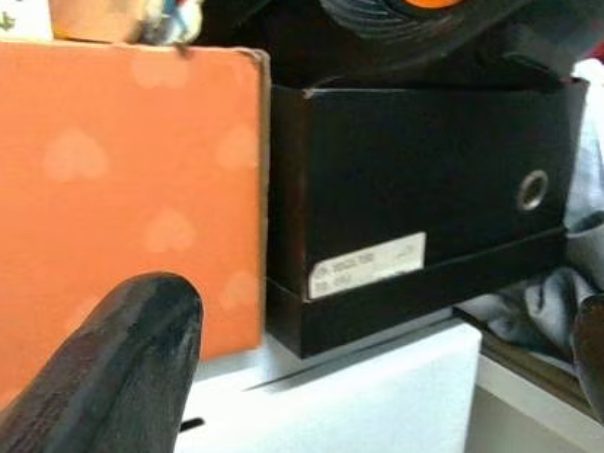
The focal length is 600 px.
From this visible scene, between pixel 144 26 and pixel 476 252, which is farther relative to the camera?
pixel 476 252

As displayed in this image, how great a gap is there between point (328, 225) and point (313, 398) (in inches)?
3.99

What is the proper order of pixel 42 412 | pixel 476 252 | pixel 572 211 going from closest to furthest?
pixel 42 412 → pixel 476 252 → pixel 572 211

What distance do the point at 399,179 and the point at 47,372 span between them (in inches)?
9.48

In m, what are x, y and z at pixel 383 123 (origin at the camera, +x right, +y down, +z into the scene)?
(0.038, -0.047, 0.277)

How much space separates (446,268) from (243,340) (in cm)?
12.2

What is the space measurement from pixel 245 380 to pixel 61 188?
0.13 metres

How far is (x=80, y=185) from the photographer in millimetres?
238

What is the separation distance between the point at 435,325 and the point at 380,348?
49mm

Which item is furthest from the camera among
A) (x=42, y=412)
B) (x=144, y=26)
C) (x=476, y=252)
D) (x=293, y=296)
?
(x=476, y=252)

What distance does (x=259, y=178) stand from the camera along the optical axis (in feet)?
0.90

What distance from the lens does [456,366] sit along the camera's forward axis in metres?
0.37

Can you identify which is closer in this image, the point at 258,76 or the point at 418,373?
the point at 258,76

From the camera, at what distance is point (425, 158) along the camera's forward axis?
29.9cm

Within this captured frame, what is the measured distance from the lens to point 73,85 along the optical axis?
0.748 feet

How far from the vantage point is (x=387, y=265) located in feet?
1.01

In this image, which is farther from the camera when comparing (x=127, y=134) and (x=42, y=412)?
(x=127, y=134)

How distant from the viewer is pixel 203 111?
254 millimetres

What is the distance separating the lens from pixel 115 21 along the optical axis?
9.35 inches

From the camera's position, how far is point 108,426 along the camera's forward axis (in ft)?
0.21

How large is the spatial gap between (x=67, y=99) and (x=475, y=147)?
0.653ft

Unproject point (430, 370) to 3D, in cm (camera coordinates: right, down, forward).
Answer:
(8.0, 9.0, 36.1)

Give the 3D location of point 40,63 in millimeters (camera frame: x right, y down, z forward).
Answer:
(-91, -56, 220)
